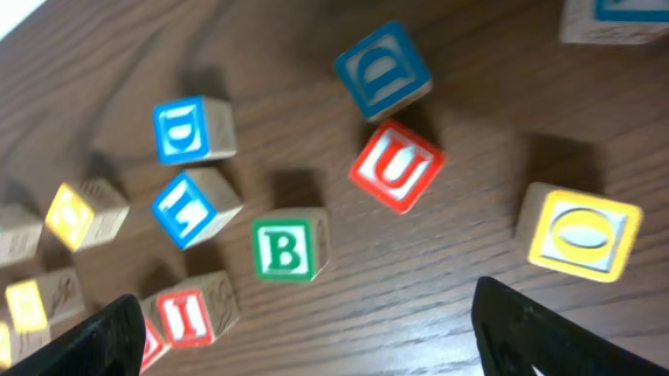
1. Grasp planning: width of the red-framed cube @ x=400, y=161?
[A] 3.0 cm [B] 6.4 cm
[A] 3.0 cm
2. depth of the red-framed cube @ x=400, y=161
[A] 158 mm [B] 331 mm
[A] 158 mm
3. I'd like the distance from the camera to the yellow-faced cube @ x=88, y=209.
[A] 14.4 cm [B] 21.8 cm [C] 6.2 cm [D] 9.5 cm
[B] 21.8 cm
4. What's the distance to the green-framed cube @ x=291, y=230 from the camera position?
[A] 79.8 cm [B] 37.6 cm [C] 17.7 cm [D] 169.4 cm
[C] 17.7 cm
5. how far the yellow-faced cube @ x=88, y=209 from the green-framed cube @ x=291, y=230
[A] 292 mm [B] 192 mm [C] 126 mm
[C] 126 mm
